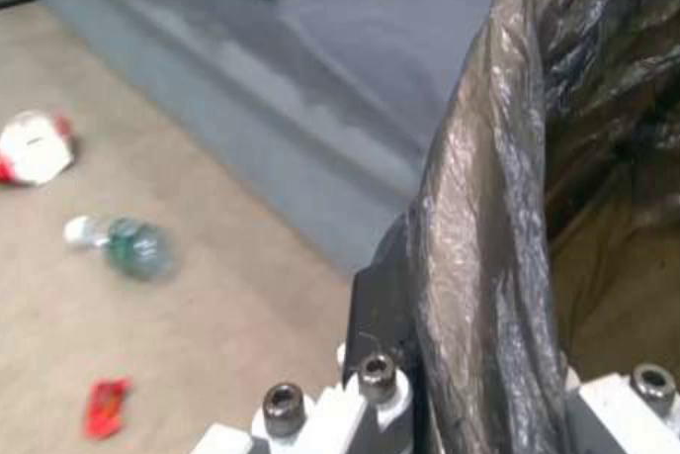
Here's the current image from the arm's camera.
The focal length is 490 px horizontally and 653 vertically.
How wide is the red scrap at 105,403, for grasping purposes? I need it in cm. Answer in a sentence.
The span of the red scrap at 105,403 from edge to edge is 4.3 centimetres.
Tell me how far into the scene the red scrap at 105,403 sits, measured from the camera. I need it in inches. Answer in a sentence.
The red scrap at 105,403 is at a depth of 22.5 inches.
